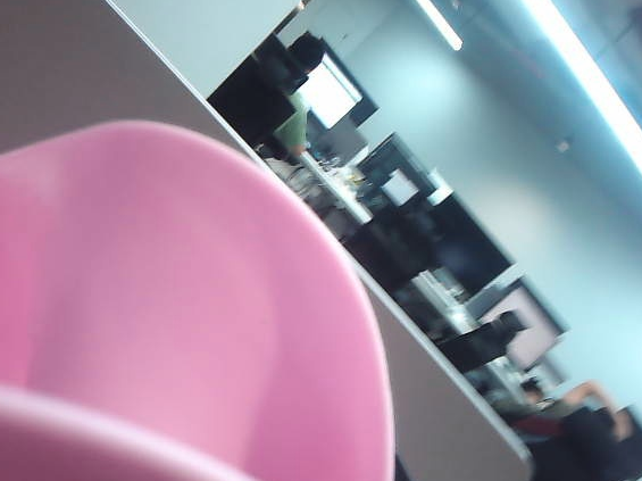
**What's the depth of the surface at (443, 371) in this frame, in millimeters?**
roughly 571 millimeters

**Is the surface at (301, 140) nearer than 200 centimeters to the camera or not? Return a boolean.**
false

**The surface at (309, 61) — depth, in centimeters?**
roughly 282.2 centimeters

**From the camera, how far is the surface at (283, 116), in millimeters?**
roughly 2874 millimeters

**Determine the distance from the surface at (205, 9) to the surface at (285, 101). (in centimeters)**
roughly 81.2 centimeters

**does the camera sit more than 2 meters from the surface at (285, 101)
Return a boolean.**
true

